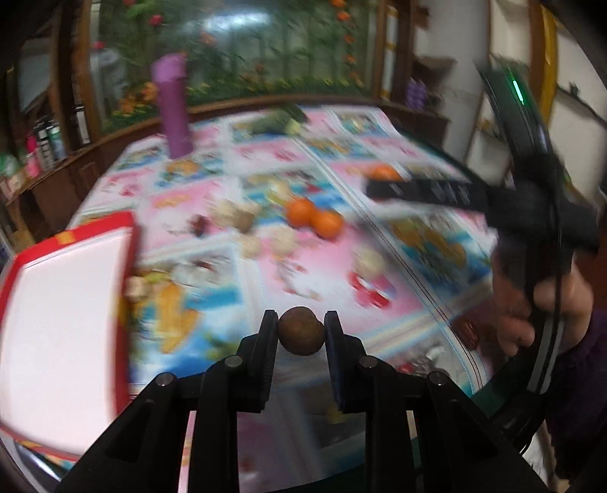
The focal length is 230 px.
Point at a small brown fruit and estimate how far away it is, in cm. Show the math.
Position in the image: (300, 331)
Edges: (284, 312), (316, 352)
Size in the image = sqrt((316 - 284)**2 + (352 - 312)**2) = 51 px
True size ~ 2.6 cm
Depth = focal length * true size / size in the image = 230 * 2.6 / 51 = 11.7 cm
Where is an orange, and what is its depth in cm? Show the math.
Position in the image: (300, 209)
Edges: (285, 212), (315, 212)
Size in the image = 315 - 285 = 30 px
True size ~ 3.1 cm
Depth = focal length * true size / size in the image = 230 * 3.1 / 30 = 23.8 cm
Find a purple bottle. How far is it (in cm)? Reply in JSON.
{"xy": [178, 141], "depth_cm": 38.5}
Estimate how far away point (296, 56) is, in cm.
102.2
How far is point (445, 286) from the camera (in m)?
0.20
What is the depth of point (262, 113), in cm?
54.6
